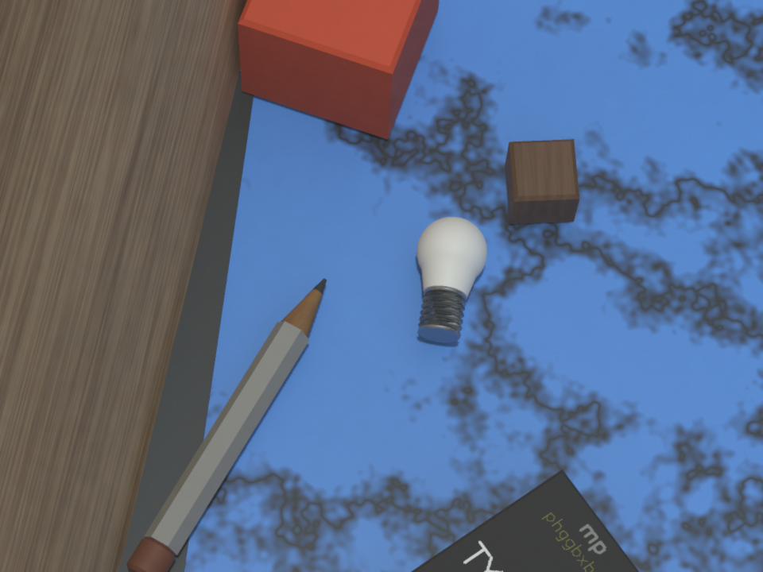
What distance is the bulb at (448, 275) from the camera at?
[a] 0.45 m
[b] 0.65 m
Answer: b
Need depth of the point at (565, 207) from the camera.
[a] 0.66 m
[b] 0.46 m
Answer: a
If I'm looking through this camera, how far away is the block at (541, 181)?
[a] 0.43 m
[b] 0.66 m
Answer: b
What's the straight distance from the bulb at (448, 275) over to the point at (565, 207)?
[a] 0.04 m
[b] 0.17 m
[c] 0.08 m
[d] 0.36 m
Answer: a
